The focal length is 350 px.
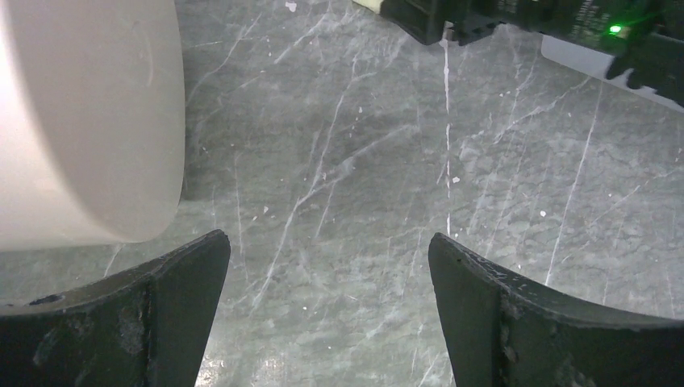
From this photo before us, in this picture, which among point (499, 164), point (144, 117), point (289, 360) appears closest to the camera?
point (144, 117)

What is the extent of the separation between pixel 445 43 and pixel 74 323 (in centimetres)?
43.0

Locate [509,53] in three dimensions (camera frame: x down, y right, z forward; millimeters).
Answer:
(-172, 204, 418)

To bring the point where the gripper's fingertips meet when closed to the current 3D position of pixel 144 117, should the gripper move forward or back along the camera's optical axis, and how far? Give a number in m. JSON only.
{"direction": "forward", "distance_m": 0.063}

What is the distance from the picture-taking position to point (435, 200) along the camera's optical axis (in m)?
0.374

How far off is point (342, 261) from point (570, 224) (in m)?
0.272

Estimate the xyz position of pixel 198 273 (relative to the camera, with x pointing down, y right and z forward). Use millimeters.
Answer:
(26, -48, 117)

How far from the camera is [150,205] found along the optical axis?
217 millimetres

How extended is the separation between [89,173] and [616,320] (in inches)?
6.80

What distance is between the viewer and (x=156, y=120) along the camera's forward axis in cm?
23.4

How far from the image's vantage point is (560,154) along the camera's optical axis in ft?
1.347

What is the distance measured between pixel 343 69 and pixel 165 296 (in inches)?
12.93

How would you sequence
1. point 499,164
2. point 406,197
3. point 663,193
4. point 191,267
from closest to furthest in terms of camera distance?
point 191,267 → point 406,197 → point 499,164 → point 663,193

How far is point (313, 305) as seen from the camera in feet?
1.102

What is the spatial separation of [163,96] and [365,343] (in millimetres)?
281

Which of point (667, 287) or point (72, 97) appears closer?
point (72, 97)

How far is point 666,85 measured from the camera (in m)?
0.190

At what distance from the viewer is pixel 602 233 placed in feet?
1.334

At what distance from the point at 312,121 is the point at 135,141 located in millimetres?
194

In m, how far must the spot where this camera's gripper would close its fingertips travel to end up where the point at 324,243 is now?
0.200

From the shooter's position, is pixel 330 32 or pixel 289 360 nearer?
pixel 289 360

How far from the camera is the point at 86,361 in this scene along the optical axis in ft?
0.216

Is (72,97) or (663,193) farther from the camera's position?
(663,193)

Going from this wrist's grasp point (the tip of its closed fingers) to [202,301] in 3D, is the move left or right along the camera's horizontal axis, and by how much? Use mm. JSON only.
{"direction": "left", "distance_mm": 42}

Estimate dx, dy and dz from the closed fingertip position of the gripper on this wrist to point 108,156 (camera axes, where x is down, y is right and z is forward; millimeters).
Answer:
(-35, -101, 10)

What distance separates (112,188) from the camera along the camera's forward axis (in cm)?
16.2

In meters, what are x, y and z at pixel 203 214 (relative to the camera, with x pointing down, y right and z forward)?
(0.018, -0.130, 0.329)
